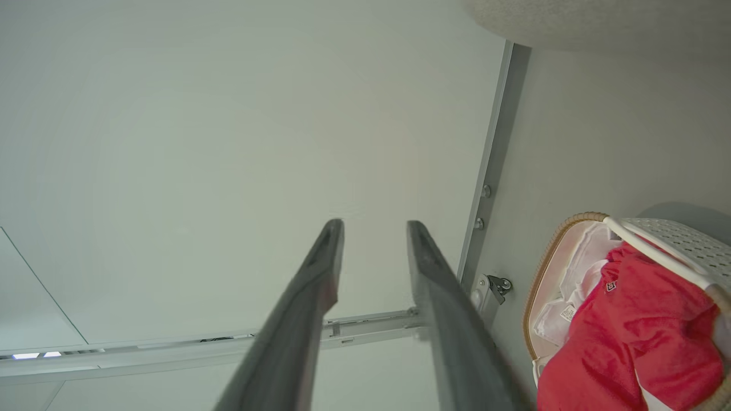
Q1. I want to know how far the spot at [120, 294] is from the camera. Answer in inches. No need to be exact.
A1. 28 in.

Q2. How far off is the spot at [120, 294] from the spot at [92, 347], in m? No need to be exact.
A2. Close to 0.25 m.

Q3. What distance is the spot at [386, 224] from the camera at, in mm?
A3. The camera is 760 mm from the spot at [386, 224].

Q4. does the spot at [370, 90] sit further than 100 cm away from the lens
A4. no

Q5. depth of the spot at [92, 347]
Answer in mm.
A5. The depth is 782 mm.

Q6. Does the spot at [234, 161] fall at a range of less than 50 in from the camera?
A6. yes

